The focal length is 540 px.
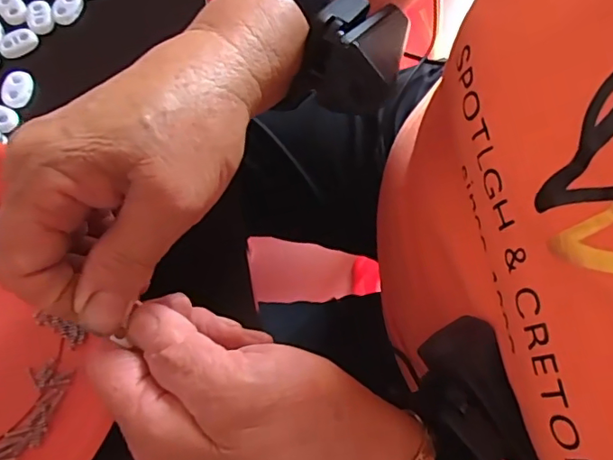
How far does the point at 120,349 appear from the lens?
208 millimetres

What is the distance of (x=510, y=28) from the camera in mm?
198

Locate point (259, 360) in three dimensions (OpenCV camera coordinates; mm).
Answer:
(-17, 46, 192)

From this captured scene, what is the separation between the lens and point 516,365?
0.681ft

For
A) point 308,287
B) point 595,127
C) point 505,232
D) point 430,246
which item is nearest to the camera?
point 595,127

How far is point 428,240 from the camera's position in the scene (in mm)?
305

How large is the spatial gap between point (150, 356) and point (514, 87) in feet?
0.55

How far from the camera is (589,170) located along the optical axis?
0.562ft

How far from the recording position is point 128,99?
194 millimetres

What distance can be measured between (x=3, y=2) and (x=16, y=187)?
0.21m

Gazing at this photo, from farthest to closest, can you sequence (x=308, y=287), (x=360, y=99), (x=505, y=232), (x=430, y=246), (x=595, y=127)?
(x=308, y=287), (x=430, y=246), (x=360, y=99), (x=505, y=232), (x=595, y=127)

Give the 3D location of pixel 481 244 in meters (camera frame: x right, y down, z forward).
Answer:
(0.076, 0.006, 0.229)

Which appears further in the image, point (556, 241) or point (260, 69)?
point (260, 69)

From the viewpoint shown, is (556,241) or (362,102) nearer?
(556,241)

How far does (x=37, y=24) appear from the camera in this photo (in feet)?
1.08

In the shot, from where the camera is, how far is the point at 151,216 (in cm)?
19.3

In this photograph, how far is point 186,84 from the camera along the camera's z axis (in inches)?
7.91

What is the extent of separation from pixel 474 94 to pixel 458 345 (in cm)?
10.6

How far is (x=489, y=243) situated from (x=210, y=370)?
0.12 metres

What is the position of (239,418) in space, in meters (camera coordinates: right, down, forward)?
(-0.022, 0.063, 0.181)

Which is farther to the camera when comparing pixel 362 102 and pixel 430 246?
pixel 430 246

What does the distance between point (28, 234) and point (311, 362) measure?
0.362ft

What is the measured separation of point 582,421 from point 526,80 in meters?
0.12
